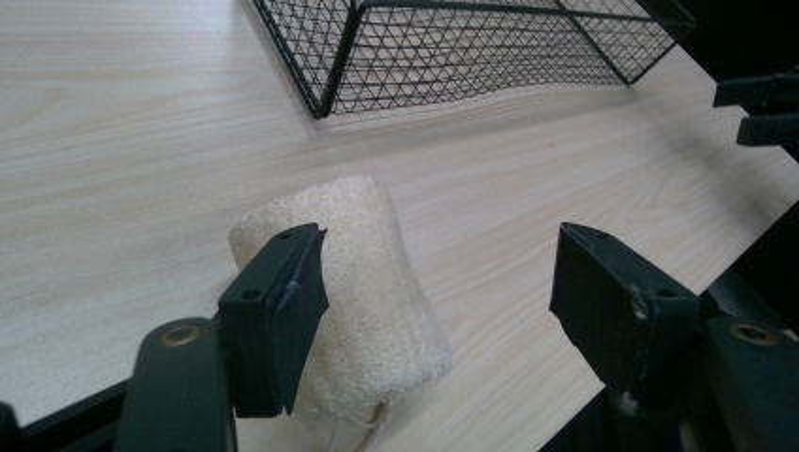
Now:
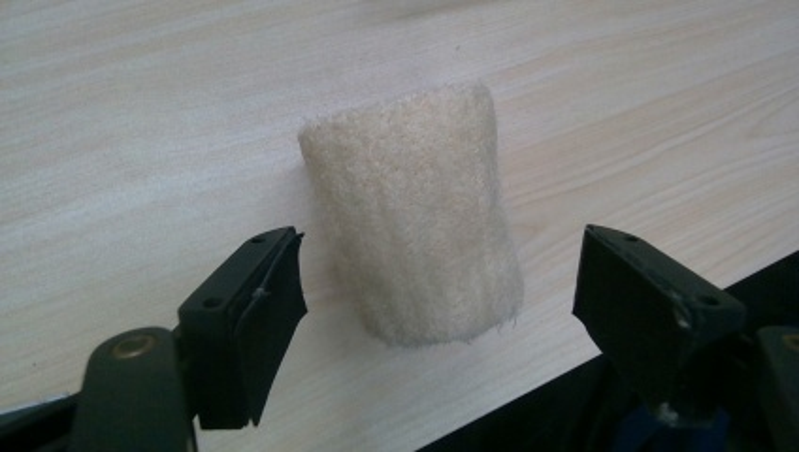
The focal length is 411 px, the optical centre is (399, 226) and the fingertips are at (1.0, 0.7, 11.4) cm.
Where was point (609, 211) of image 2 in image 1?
[513, 302]
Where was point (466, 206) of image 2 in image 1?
[381, 262]
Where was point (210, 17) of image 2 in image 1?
[148, 168]
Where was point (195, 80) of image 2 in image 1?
[128, 214]
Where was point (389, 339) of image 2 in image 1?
[325, 404]
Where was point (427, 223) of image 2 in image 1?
[349, 278]
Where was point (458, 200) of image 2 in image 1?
[374, 258]
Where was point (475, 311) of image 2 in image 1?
[405, 355]
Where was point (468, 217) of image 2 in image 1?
[384, 271]
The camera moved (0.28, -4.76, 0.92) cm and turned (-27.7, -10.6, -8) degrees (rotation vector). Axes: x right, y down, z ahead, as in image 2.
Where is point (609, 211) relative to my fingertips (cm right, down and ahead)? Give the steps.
Match in image 1: (513, 302)
Lens distortion: small
Without the rotation = (513, 302) rotated by (27.7, 10.6, 8) degrees = (606, 120)
Shift in y = 120 - 211 = -91 px
Pixels from centre = 120 - 226 = -106 px
Depth = (focal length × move down - pixels from centre × move ahead) / shift = (411 × (-4.76) - (-106) × 0.92) / (-91) = (-1956.36 - (-97.52)) / (-91) = -1858.84 / (-91) = 20.4 cm
Right of the camera = (x - centre x) × depth / focal length = (609 - 399) × 20.4 / 411 = 10.4 cm
Down from the camera = (y - centre y) × depth / focal length = (211 - 226) × 20.4 / 411 = -0.7 cm
Offset = (right, down, depth) - fingertips = (10.4, -0.7, 20.4) - (1.0, 0.7, 11.4) = (9.4, -1.4, 9.0) cm
Would closing now pinch that exact spot? no
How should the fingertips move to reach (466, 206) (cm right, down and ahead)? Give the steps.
Match in image 1: (381, 262)
Lens distortion: small
Without the rotation = (381, 262) rotated by (27.7, 10.6, 8) degrees = (470, 56)
Shift in y = 56 - 206 = -150 px
Pixels from centre = 56 - 226 = -170 px
Depth = (focal length × move down - pixels from centre × move ahead) / shift = (411 × (-4.76) - (-170) × 0.92) / (-150) = (-1956.36 - (-156.4)) / (-150) = -1799.96 / (-150) = 12.0 cm
Right of the camera = (x - centre x) × depth / focal length = (466 - 399) × 12.0 / 411 = 2.0 cm
Down from the camera = (y - centre y) × depth / focal length = (206 - 226) × 12.0 / 411 = -0.6 cm
Offset = (right, down, depth) - fingertips = (2.0, -0.6, 12.0) - (1.0, 0.7, 11.4) = (1.0, -1.3, 0.6) cm
Would closing now pinch that exact spot? maybe
